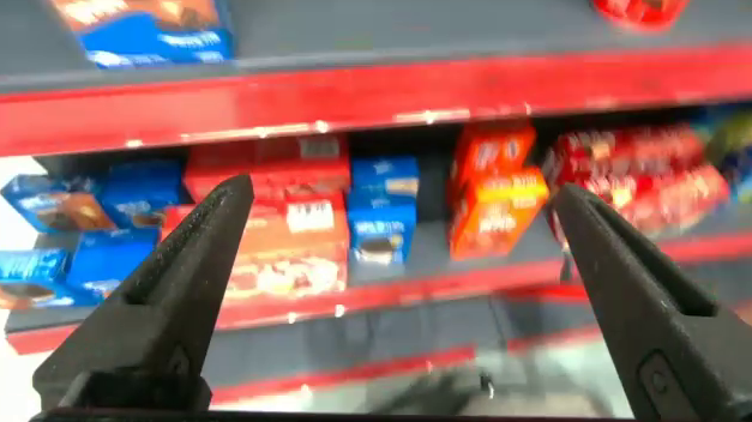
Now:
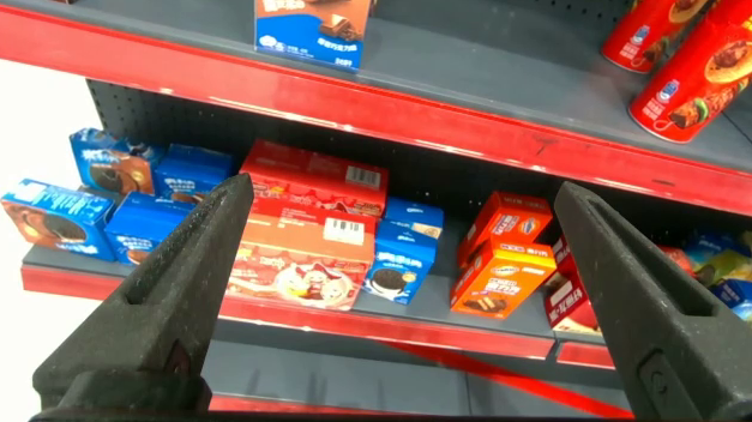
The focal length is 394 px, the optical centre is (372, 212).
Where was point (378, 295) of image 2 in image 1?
[372, 261]
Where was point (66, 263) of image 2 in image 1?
[48, 319]
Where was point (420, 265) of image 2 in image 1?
[402, 226]
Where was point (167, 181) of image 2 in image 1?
[120, 208]
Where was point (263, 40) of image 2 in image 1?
[99, 58]
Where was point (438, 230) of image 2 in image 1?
[414, 181]
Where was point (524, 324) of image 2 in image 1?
[532, 248]
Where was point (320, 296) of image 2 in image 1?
[309, 284]
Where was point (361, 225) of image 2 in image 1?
[328, 205]
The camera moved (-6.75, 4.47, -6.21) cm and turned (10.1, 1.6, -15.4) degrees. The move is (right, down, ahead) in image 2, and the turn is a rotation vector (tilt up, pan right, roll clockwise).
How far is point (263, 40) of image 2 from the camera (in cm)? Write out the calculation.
Same point in image 1: (99, 58)
Lens distortion: small
Corrected for the turn = (99, 58) rotated by (-10.1, -1.6, 15.4) degrees = (141, 67)
Parallax in x = 141 - 263 = -122 px
Pixels from centre = 141 - 372 = -231 px
Depth = (focal length * move right - pixels from centre * move ahead) / parallax = (394 * (-6.75) - (-231) * (-6.21)) / (-122) = (-2659.5 - 1434.51) / (-122) = -4094.01 / (-122) = 33.6 cm
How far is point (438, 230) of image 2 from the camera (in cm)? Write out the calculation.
Same point in image 1: (414, 181)
Lens distortion: small
Corrected for the turn = (414, 181) rotated by (-10.1, -1.6, 15.4) degrees = (401, 261)
Parallax in x = 401 - 438 = -37 px
Pixels from centre = 401 - 372 = 29 px
Depth = (focal length * move right - pixels from centre * move ahead) / parallax = (394 * (-6.75) - 29 * (-6.21)) / (-37) = (-2659.5 - (-180.09)) / (-37) = -2479.41 / (-37) = 67.0 cm
